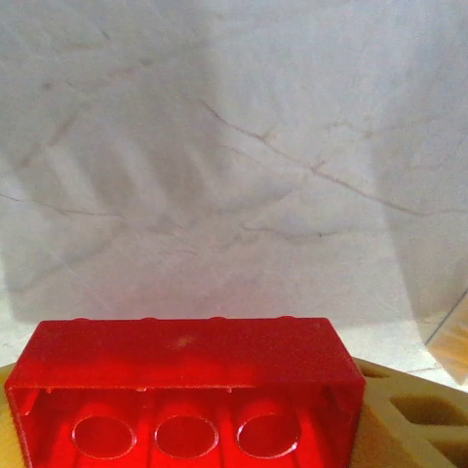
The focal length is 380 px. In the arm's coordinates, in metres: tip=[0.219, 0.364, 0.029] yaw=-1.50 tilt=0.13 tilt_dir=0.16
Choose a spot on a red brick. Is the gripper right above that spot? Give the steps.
Red brick: at (184, 356)
Where the gripper would land: (185, 379)
Offset right in the image ≈ 0.000 m
Offset up in the image ≈ 0.018 m
Image right, in the arm's axes = (cos(yaw), sin(yaw)) = (cos(-1.50), sin(-1.50)) = (0.071, -0.997)
Image up, in the arm's axes = (-sin(yaw), cos(yaw)) = (0.997, 0.071)
Move = offset right × image right + offset up × image up = 0.000 × (0.071, -0.997) + 0.018 × (0.997, 0.071) = (0.018, 0.001) m
Target = tip + move = (0.219, 0.364) + (0.018, 0.001) = (0.237, 0.365) m
Length of the move = √(0.018² + 0.001²) = 0.018 m
Lined up (within 0.02 m)? 0.018 < 0.02, so yes
